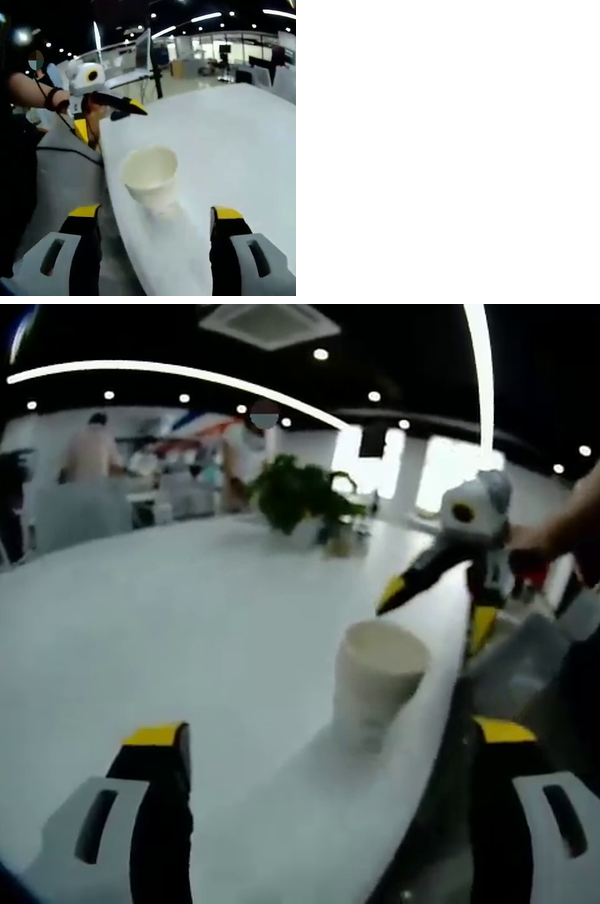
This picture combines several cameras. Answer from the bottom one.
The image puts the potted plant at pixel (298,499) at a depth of 754 mm.
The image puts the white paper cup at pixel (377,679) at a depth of 178 mm.
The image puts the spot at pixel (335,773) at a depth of 204 mm.
